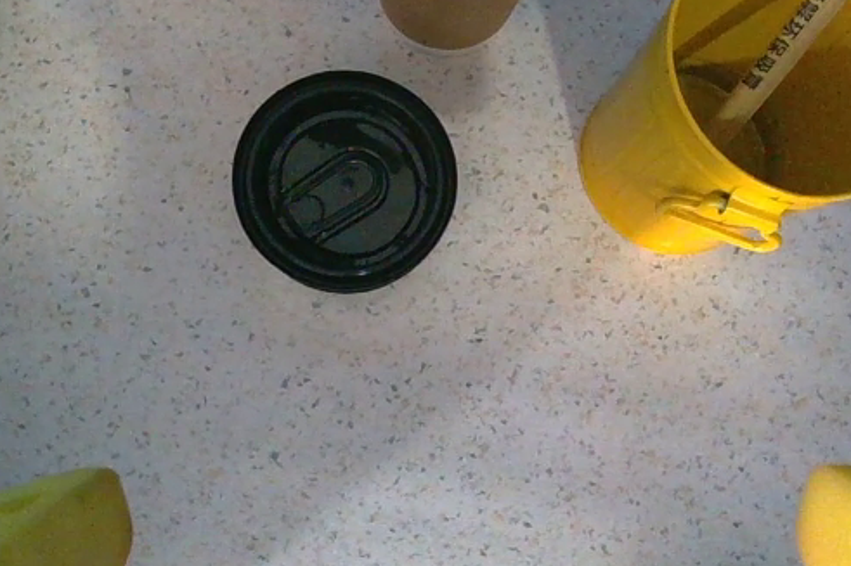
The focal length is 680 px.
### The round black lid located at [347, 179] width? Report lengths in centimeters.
That'd be about 8.9 centimeters.

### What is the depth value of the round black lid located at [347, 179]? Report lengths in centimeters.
Depth: 28.9 centimeters.

